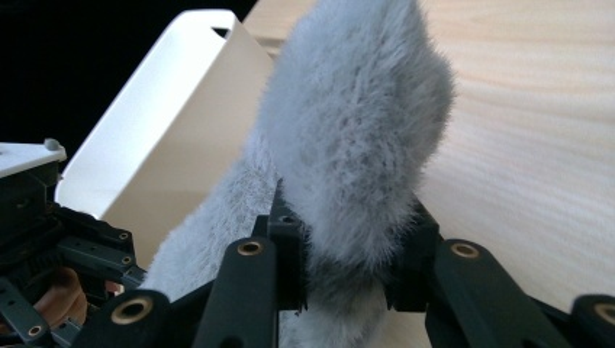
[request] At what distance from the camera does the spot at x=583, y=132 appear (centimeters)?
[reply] 16.8 cm
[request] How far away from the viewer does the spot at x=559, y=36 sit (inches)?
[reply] 7.8 in
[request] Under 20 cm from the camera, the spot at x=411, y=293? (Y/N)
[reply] Y
